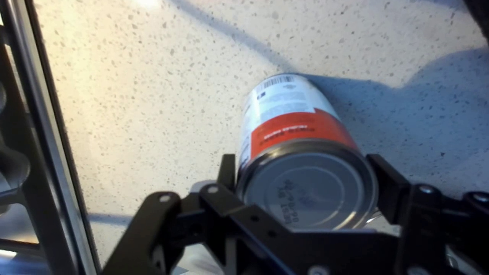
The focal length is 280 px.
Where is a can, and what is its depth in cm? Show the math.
Position in the image: (306, 176)
Edge pixels: (241, 147), (365, 159)
Apparent span = √((365 − 241)² + (159 − 147)²) = 125 px
Real span ≈ 6.4 cm
Distance = focal length × real span / apparent span = 280 × 6.4 / 125 = 14.3 cm
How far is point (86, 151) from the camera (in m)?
0.268
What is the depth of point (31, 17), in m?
0.208
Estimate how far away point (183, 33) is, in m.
0.215
